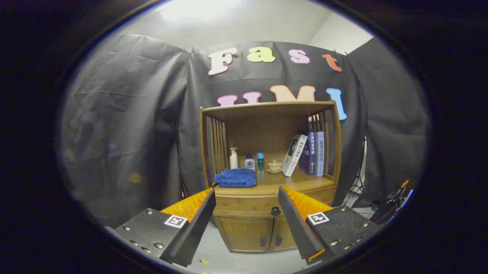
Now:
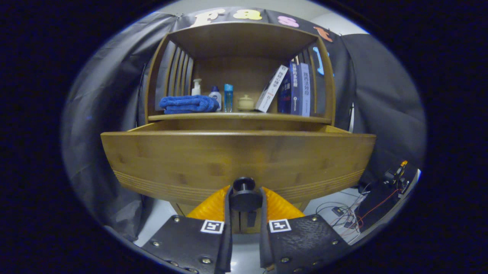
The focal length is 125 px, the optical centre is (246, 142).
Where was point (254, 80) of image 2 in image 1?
[278, 140]
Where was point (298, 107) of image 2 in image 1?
[314, 170]
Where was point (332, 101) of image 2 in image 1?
[336, 172]
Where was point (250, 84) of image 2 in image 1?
[275, 145]
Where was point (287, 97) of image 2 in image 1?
[306, 161]
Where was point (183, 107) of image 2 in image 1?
[234, 184]
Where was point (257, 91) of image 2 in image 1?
[281, 151]
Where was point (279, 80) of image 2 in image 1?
[300, 150]
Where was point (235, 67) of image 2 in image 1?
[262, 130]
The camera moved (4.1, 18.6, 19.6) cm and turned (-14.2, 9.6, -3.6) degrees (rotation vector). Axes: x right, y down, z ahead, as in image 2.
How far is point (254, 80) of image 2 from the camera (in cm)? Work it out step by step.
Match in image 1: (278, 140)
Lens distortion: too large to triangulate
Estimated depth ~ 57.8 cm
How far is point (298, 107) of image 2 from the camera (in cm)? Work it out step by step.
Match in image 1: (314, 170)
Lens distortion: too large to triangulate
Estimated depth ~ 42.9 cm
